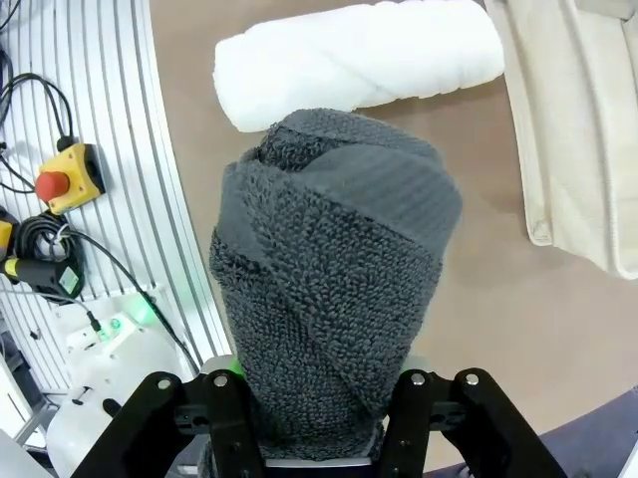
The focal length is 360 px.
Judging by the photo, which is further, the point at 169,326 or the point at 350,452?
the point at 169,326

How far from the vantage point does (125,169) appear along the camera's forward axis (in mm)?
447

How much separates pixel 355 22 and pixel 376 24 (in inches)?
0.57

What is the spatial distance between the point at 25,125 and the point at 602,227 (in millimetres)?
738

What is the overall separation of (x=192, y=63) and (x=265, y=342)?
28.7 cm

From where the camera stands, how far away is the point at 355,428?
10.0 cm

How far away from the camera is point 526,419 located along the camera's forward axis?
0.393m

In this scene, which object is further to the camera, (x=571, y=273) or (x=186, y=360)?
(x=186, y=360)

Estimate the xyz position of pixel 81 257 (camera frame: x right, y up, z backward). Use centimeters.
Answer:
(-36.5, -1.7, -47.1)

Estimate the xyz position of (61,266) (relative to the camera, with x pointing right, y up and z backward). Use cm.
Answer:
(-37.5, -2.9, -43.1)

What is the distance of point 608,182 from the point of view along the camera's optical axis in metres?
0.195

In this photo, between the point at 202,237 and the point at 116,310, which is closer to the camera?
the point at 202,237

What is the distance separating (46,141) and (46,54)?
0.146m

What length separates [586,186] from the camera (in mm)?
221

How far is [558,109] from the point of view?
0.226 metres

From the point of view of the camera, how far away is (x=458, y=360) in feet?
1.189

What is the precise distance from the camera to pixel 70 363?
430mm

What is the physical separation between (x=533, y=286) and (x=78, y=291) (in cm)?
61.2

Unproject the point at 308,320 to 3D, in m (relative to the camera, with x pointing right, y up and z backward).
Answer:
(-0.003, -0.018, -0.087)

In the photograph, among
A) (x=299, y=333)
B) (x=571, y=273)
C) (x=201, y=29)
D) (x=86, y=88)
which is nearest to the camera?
(x=299, y=333)

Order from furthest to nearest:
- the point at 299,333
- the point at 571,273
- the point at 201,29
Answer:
1. the point at 571,273
2. the point at 201,29
3. the point at 299,333

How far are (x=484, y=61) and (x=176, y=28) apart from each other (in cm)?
26.6

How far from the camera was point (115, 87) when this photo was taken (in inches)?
16.39
